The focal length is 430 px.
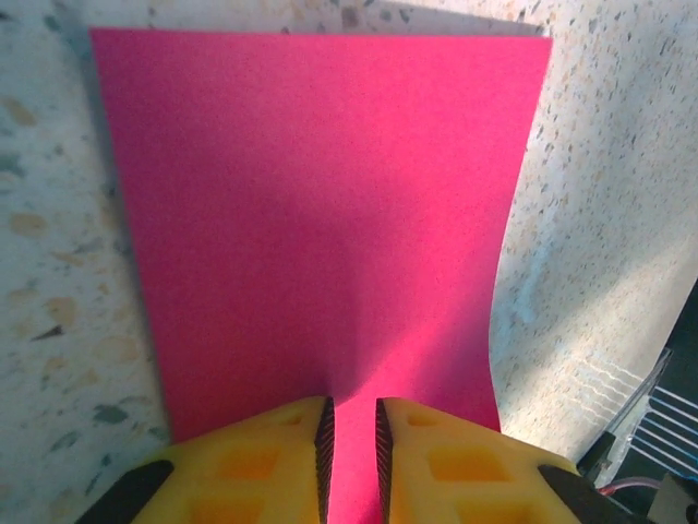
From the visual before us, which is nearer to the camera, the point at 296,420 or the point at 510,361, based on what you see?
the point at 296,420

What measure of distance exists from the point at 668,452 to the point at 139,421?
731 millimetres

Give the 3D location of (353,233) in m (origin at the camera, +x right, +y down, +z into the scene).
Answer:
(0.001, -0.005, 0.078)

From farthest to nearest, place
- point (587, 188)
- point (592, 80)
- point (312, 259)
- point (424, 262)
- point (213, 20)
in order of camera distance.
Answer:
point (587, 188) > point (592, 80) > point (424, 262) > point (312, 259) > point (213, 20)

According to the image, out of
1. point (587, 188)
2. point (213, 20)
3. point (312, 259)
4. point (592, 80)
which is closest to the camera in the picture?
point (213, 20)

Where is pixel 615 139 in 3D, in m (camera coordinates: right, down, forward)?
(0.095, -0.044, 0.150)

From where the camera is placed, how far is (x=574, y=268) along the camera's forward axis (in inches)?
6.78

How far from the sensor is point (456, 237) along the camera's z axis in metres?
0.102

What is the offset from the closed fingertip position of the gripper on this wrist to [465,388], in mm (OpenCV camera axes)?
(36, 6, 43)

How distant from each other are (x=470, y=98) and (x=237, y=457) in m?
0.079

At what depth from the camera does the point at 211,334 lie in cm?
6.6

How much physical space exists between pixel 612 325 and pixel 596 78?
0.643 ft

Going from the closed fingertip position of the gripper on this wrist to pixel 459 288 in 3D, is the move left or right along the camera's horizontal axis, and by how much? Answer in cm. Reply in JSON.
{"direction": "right", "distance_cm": 2.8}

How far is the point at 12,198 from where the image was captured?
0.044 meters

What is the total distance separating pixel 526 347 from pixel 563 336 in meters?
0.043

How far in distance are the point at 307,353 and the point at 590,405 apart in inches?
12.53

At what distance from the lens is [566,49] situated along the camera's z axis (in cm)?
10.6

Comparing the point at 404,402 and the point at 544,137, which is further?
the point at 544,137

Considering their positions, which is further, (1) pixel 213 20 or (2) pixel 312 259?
(2) pixel 312 259

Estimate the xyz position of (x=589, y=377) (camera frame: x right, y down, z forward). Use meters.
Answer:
(0.158, 0.076, 0.276)

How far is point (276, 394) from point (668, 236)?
301 millimetres

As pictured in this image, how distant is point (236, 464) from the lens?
6.6 centimetres

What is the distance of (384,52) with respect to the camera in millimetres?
68

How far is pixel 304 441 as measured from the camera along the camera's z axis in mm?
70

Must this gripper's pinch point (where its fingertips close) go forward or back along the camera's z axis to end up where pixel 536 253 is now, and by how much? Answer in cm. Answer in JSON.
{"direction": "forward", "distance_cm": 4.8}

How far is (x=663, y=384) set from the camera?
0.556 metres

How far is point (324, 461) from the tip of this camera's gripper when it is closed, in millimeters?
13
